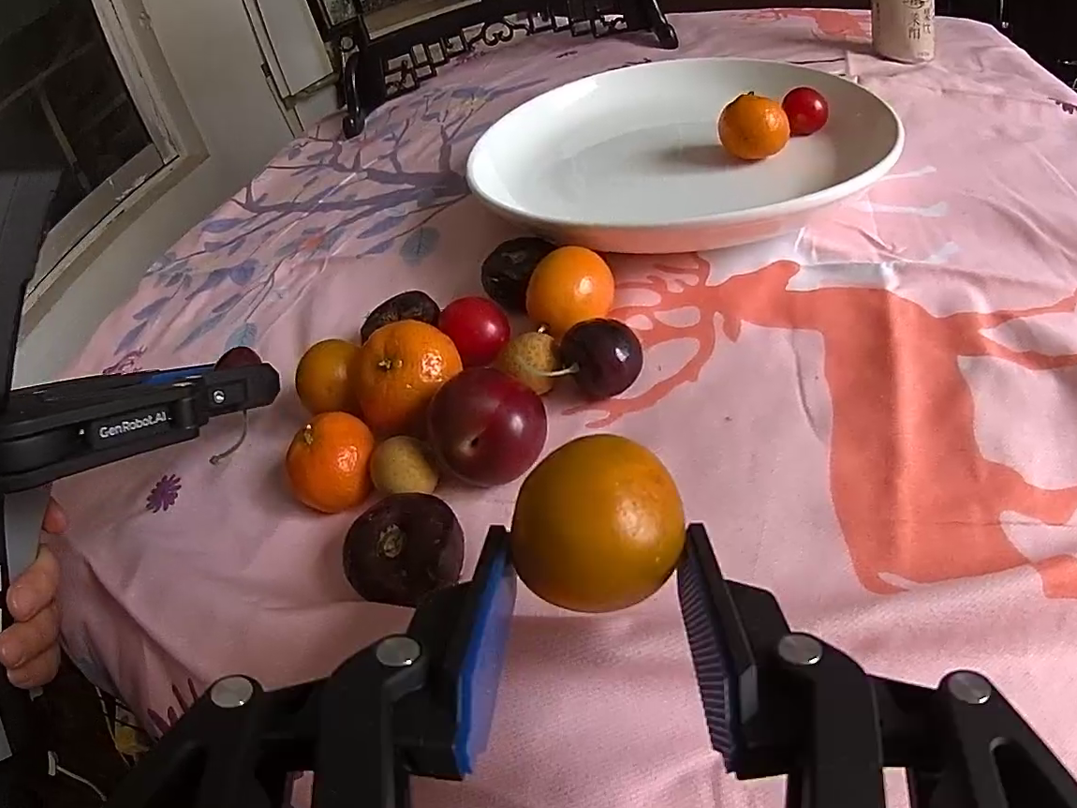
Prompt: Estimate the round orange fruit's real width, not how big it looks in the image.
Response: About 3.4 cm across.

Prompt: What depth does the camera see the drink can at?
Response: 39.3 cm or so.

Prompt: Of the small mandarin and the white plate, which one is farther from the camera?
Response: The white plate is more distant.

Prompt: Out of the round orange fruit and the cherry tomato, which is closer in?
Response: The round orange fruit is nearer the lens.

